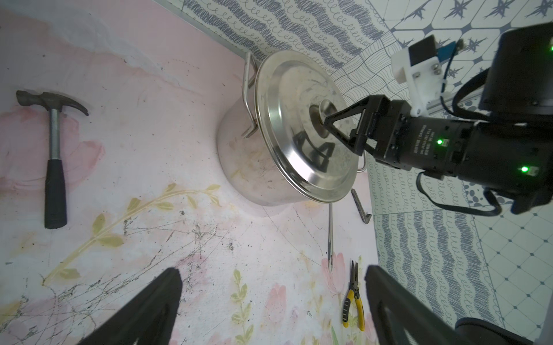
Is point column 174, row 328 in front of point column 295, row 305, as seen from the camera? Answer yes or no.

Yes

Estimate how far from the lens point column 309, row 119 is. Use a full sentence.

The distance between the camera and point column 309, row 119 comes out to 0.316 metres.

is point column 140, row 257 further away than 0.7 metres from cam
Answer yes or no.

No

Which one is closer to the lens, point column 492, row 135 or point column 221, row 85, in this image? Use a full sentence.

Depth-wise, of point column 492, row 135 and point column 221, row 85, the nearer is point column 492, row 135.

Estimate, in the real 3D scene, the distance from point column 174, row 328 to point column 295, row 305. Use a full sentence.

The distance from point column 174, row 328 to point column 295, row 305 is 0.250 metres.

